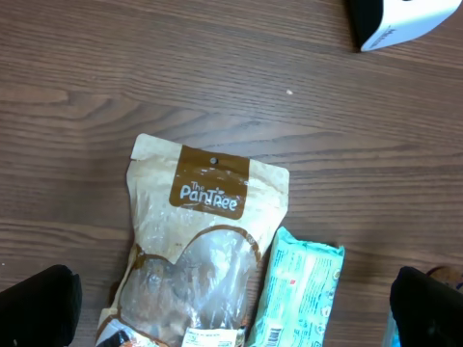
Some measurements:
Q: How far should the end effector advance along its axis to be level with the pouch at [196, 259]?
a. 73 mm b. 296 mm c. 595 mm d. 147 mm
A: d
Q: how much left or right till im lined up with the pouch at [196, 259]
a. 26 mm to the right b. 26 mm to the left
A: b
